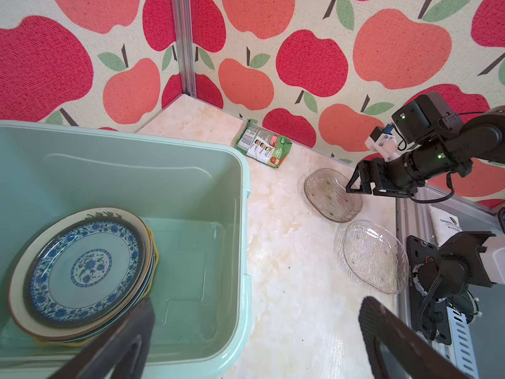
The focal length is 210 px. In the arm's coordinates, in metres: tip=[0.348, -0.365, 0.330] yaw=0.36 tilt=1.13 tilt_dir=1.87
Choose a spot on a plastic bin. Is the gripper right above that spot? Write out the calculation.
Plastic bin: pixel (244, 196)
Spot straight below the gripper: (238, 335)
Error right in the image ≈ 0.001 m
Error up in the image ≈ 0.141 m
Image right, in the arm's axes = (cos(yaw), sin(yaw)) = (cos(0.36), sin(0.36)) = (0.936, 0.352)
Image up, in the arm's axes = (-sin(yaw), cos(yaw)) = (-0.352, 0.936)
Move = error right × image right + error up × image up = 0.001 × (0.936, 0.352) + 0.141 × (-0.352, 0.936) = (-0.049, 0.132) m
Target = tip + move = (0.348, -0.365) + (-0.049, 0.132) = (0.299, -0.233) m
Distance to move = √((-0.049)² + 0.132²) = 0.141 m
Lined up (within 0.02 m)? 0.141 ≥ 0.02, so no
